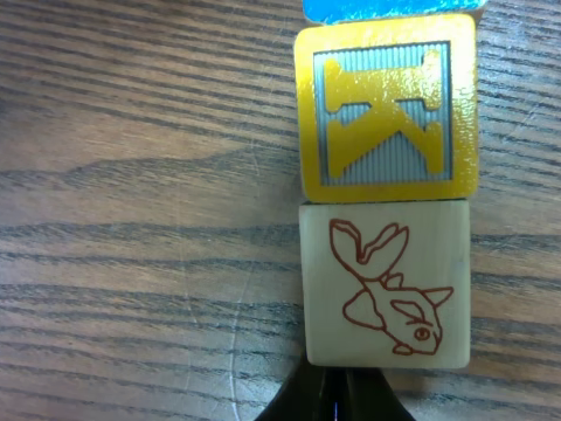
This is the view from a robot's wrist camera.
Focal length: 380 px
[request] Depth reading at the block at pixel (386, 250)? [centimetres]
[reply] 7
[request] What's the grasp width for the block at pixel (386, 250)? [centimetres]
[reply] 3
